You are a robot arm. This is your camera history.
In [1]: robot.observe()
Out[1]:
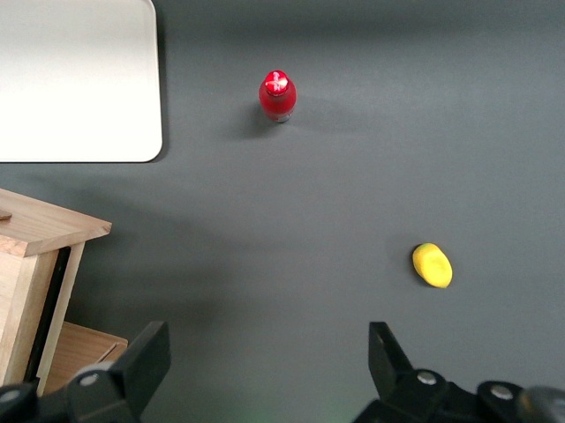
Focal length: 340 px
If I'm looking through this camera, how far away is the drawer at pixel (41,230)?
Approx. 33.9 cm.

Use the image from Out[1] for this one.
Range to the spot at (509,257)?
Approx. 62.4 cm.

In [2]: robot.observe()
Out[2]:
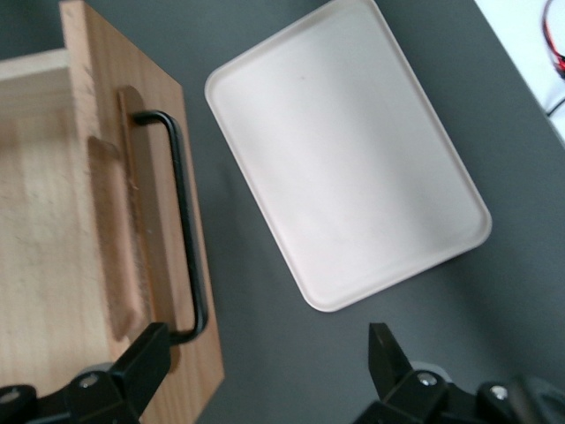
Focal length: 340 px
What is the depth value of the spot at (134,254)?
Approx. 22.1 cm.

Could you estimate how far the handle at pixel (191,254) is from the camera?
Approx. 23.0 cm.

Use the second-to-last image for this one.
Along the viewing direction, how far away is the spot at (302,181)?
Approx. 59.6 cm.

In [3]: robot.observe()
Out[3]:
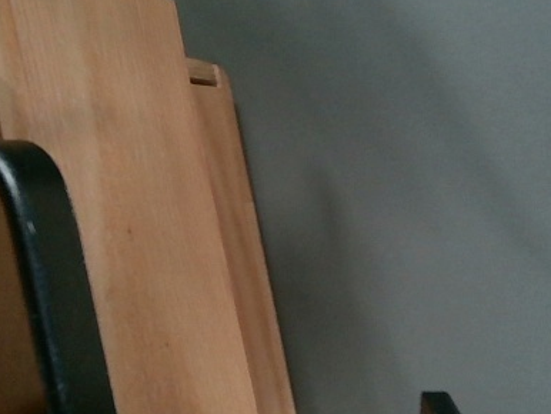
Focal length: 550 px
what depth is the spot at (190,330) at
Approx. 20.3 cm.

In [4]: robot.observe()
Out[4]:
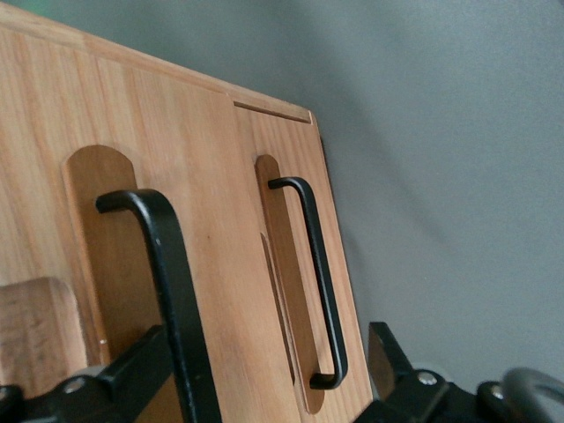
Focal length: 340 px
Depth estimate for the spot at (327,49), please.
Approx. 36.2 cm.

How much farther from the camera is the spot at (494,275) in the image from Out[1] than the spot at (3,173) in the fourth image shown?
51.1 cm.

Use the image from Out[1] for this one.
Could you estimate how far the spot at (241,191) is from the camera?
Approx. 59.5 cm.

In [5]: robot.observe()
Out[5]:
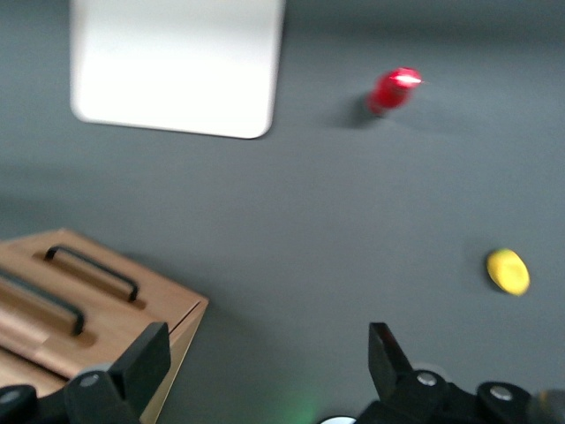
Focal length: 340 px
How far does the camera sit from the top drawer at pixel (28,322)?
Approx. 37.5 cm.

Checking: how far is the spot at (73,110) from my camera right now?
Approx. 65.4 cm.

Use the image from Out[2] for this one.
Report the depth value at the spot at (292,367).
Approx. 49.1 cm.

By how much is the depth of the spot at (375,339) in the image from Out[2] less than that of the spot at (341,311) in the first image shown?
50.3 cm.

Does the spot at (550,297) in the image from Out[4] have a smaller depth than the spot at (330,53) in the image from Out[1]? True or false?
True.

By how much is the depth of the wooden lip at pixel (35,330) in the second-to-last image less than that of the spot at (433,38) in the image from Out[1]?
45.7 cm.

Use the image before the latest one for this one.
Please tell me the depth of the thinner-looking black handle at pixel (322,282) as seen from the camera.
Approx. 25.0 cm.

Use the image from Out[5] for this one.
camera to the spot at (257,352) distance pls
Approx. 68.9 cm.

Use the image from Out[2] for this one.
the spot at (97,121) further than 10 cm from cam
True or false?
True.

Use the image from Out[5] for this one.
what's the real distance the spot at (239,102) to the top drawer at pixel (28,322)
Approx. 45.9 cm.

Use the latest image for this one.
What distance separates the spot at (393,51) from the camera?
Approx. 59.4 cm.

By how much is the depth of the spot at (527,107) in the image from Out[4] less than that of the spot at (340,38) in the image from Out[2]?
19.6 cm.

